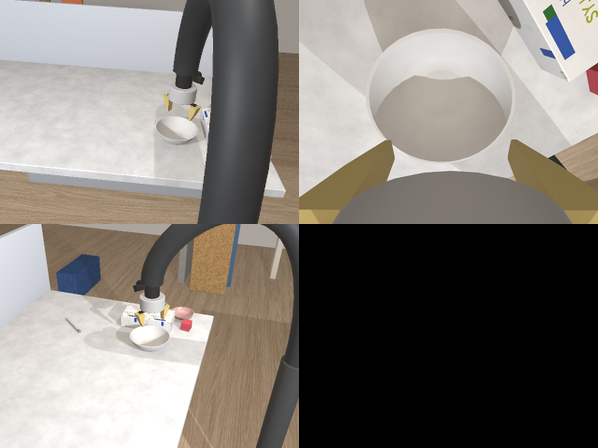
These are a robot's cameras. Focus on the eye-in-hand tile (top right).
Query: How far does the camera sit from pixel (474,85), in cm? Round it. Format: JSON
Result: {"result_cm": 19}
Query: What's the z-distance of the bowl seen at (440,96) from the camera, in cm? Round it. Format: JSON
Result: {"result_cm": 19}
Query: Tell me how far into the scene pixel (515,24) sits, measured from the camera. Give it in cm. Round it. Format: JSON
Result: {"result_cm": 16}
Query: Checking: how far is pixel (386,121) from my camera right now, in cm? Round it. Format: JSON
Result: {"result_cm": 17}
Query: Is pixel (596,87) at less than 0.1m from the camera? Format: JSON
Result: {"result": false}
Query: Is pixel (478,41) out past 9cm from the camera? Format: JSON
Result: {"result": true}
